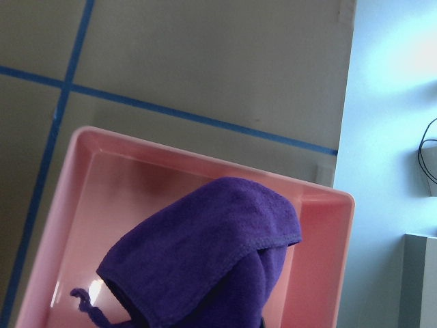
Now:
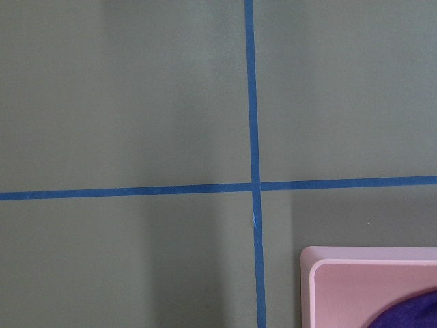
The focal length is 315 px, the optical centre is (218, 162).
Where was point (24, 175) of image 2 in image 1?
out of view
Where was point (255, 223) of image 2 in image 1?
[55, 117]
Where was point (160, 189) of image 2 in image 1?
out of view
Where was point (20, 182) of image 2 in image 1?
out of view
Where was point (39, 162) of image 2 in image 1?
out of view
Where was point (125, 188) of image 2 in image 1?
out of view
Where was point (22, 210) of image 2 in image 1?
out of view
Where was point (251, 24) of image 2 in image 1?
out of view
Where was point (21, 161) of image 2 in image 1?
out of view
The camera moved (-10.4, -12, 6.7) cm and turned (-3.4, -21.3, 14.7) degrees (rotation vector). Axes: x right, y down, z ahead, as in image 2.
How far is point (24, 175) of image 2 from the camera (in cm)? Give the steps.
In image 1: out of view, so can't triangulate
Depth ≈ 40.4 cm
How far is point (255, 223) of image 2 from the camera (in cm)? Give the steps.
In image 1: (55, 117)
Lens distortion: small
Without the rotation = (55, 117) rotated by (3.4, 21.3, -14.7) degrees = (175, 128)
Parallax in y = 128 − 223 = -95 px
Pixels from centre = 128 − 162 = -34 px
Depth = (focal length × move down − pixels from centre × move ahead) / parallax = (315 × (-12) − (-34) × 6.7) / (-95) = (-3780 − (-227.8)) / (-95) = -3552.2 / (-95) = 37.4 cm
